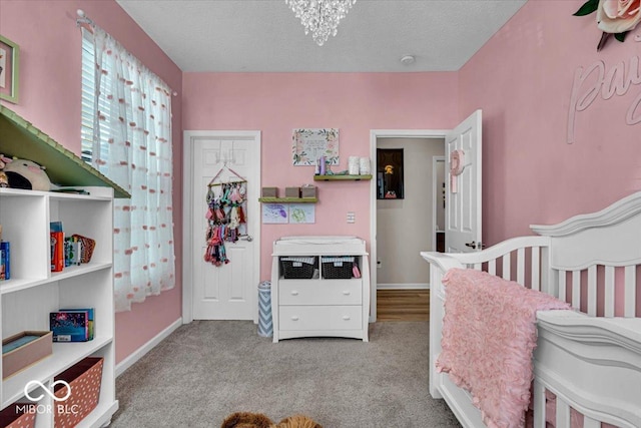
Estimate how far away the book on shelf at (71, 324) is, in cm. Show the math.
Edges: (49, 324), (94, 324)
Real span: about 22.2 cm
Span in pixels = 94 - 49 = 45 px
Focal length: about 320 px
Distance = focal length * real span / span in pixels = 320 * 22.2 / 45 = 157.9 cm
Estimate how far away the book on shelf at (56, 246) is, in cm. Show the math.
Edges: (56, 221), (58, 272)
Real span: about 22.1 cm
Span in pixels = sqrt((58 - 56)^2 + (272 - 221)^2) = 51 px
Distance = focal length * real span / span in pixels = 320 * 22.1 / 51 = 138.7 cm
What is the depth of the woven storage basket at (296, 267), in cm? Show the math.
Edges: (279, 267), (317, 267)
Real span: about 32.1 cm
Span in pixels = 317 - 279 = 38 px
Distance = focal length * real span / span in pixels = 320 * 32.1 / 38 = 270.3 cm
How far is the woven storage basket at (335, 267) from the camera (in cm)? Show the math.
Edges: (320, 268), (353, 268)
Real span: about 27.7 cm
Span in pixels = 353 - 320 = 33 px
Distance = focal length * real span / span in pixels = 320 * 27.7 / 33 = 268.6 cm
